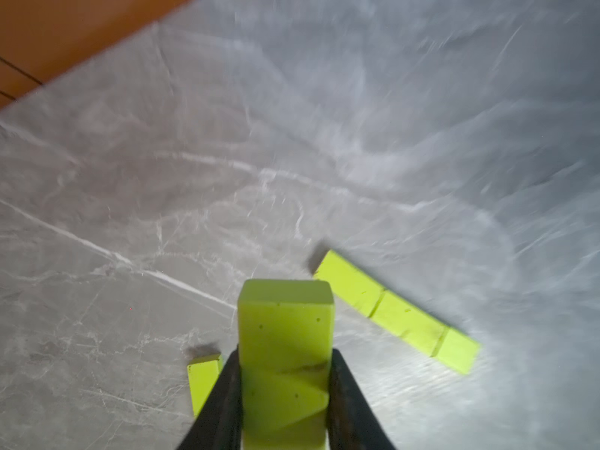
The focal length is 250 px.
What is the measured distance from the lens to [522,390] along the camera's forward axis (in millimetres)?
241

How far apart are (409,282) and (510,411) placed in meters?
0.137

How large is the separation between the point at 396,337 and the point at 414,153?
0.547 feet

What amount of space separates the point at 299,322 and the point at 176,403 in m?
0.242

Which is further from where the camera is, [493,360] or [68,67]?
[68,67]

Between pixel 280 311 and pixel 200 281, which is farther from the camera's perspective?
pixel 200 281

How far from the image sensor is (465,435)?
0.239 metres

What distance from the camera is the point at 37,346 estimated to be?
0.811 feet

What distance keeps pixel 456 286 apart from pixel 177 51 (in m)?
0.363

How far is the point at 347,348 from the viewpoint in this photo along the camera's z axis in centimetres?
24.4

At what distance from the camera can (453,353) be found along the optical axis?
23.0 centimetres

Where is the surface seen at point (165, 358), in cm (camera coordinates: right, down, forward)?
(-13.4, 12.4, 24.6)

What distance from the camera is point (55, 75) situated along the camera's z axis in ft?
0.866

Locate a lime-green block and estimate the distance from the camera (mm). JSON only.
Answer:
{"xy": [284, 320], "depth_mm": 82}

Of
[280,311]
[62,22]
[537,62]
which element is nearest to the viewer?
[280,311]

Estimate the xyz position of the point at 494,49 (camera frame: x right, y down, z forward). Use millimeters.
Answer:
(193, -164, 260)

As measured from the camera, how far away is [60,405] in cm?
24.4

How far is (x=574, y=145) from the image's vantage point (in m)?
0.253
